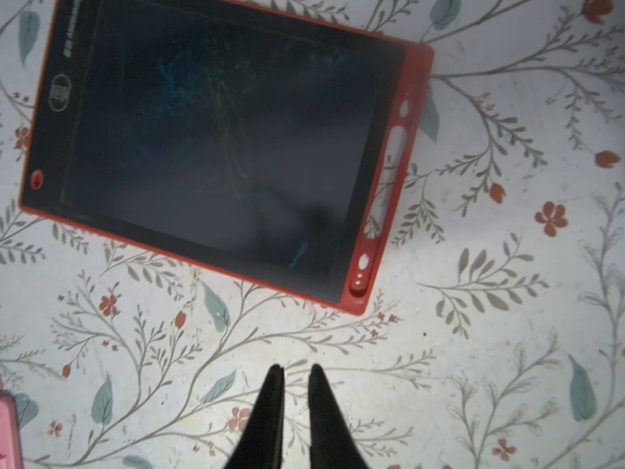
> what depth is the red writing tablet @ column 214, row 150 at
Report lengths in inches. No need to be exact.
6in from the camera.
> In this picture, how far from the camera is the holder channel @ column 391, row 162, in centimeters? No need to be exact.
Depth: 15cm.
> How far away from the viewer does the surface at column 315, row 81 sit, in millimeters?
About 146mm.
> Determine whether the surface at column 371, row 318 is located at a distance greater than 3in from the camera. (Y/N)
Y
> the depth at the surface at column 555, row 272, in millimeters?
152mm from the camera.
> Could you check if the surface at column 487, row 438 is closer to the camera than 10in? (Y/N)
Y
